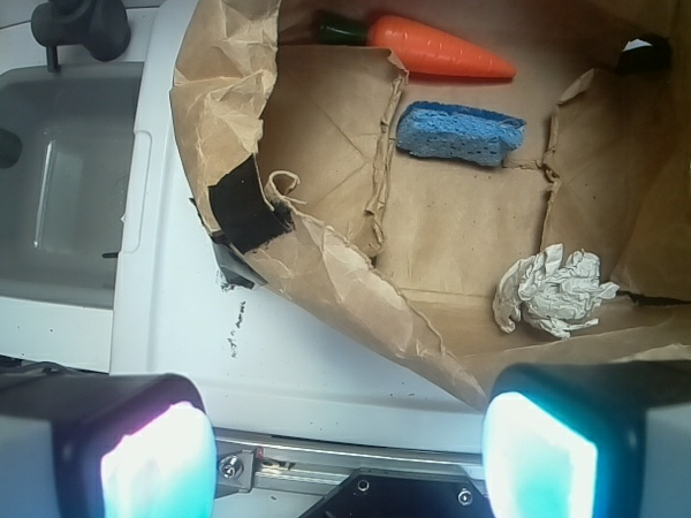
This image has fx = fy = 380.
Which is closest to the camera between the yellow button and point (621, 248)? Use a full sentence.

I don't see a yellow button.

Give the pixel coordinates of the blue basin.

I can't answer that: there isn't a blue basin in the photo.

